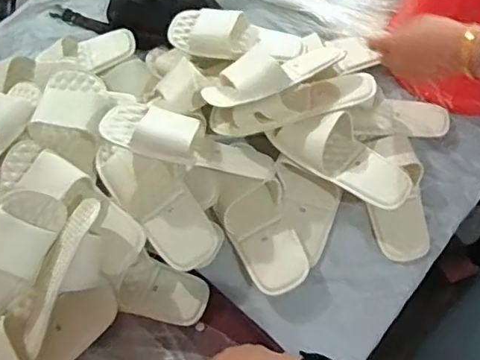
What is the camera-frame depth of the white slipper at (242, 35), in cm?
88.3
